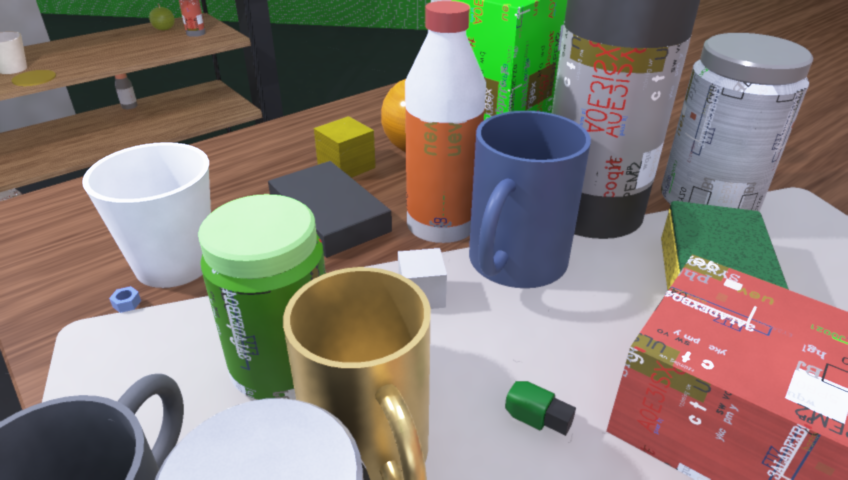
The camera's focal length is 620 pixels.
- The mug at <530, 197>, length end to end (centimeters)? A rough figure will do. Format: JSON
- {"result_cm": 13}
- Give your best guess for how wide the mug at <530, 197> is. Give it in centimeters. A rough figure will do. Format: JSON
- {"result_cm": 7}
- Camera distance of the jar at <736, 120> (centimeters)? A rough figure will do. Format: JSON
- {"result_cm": 46}
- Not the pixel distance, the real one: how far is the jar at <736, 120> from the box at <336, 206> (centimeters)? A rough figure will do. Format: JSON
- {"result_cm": 31}
